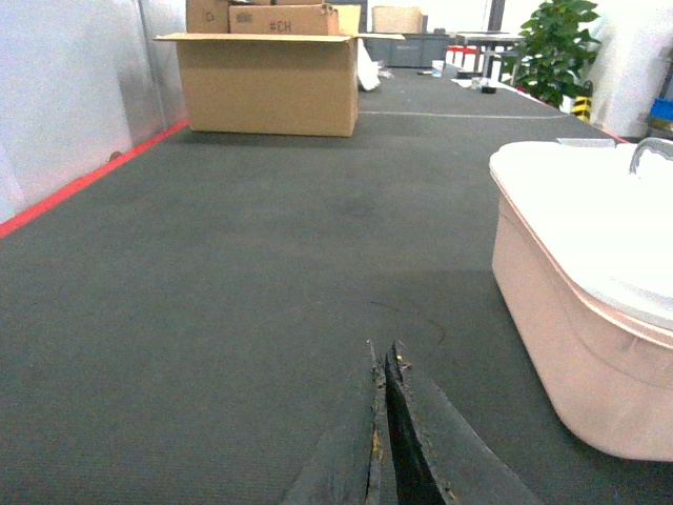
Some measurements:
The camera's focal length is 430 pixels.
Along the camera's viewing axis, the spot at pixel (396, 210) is 0.73 meters out.
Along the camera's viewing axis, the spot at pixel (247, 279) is 0.54 meters out.
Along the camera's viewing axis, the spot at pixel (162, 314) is 0.47 meters out.
